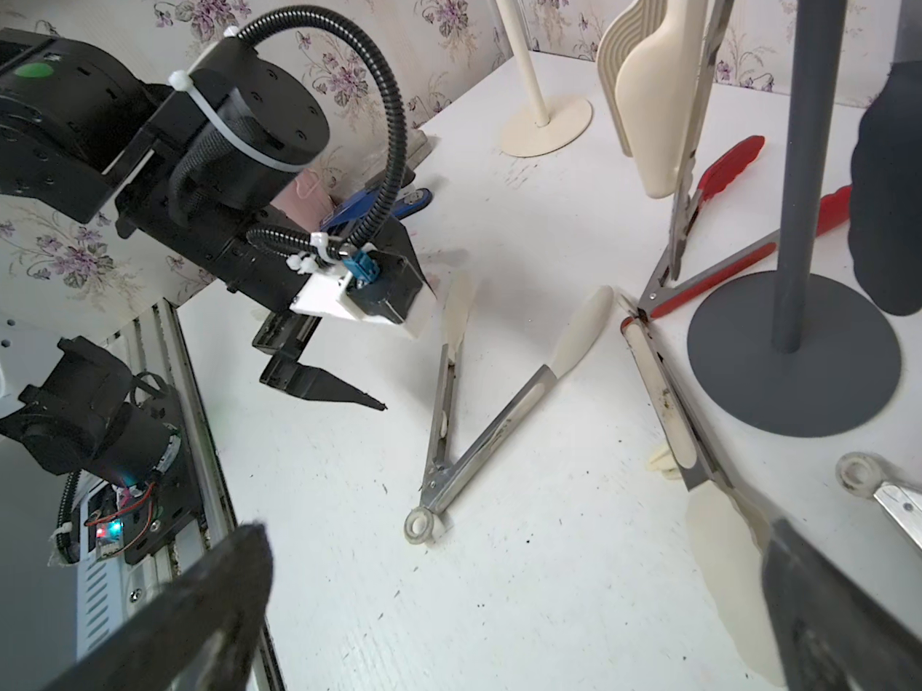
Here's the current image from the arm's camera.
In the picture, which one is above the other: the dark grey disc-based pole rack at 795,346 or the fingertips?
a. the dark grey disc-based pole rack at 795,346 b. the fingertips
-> a
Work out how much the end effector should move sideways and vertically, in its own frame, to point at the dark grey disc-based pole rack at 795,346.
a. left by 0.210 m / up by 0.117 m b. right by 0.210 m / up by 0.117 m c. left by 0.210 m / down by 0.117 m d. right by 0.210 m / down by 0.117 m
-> d
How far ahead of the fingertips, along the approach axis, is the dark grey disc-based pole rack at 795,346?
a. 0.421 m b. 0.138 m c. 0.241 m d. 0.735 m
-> c
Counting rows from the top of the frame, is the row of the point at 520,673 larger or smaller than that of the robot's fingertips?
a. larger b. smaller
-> a
